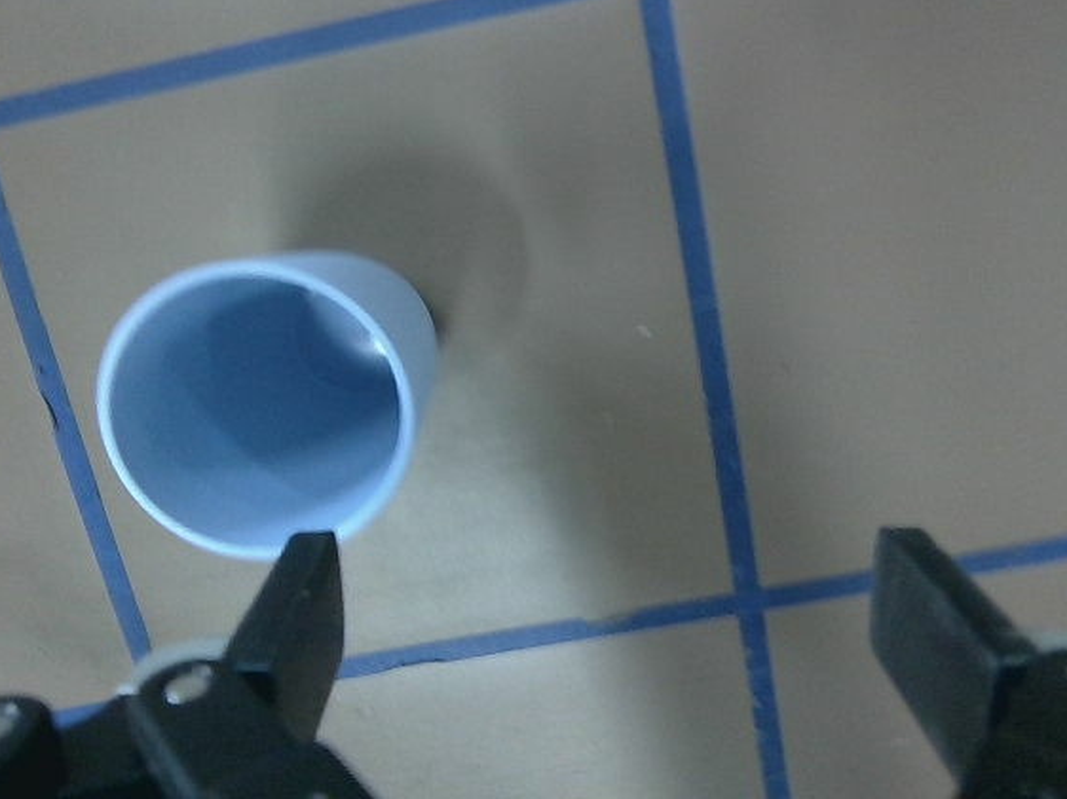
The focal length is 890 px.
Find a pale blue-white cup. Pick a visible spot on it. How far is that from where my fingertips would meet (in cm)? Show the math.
Where the fingertips would meet: at (605, 555), depth ≈ 15.9 cm
Pale blue-white cup: at (262, 386), depth ≈ 29.8 cm
Ahead = object depth − fingertip depth = 29.8 − 15.9 = 13.9 cm
Right of the fingertips ≈ -10.5 cm
Down from the fingertips ≈ -2.3 cm
Distance = √(ahead² + right² + down²) = √(13.9² + (-10.5)² + (-2.3)²) = 17.6 cm
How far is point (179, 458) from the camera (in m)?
0.247
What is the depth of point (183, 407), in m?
0.253
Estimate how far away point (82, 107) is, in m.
0.309
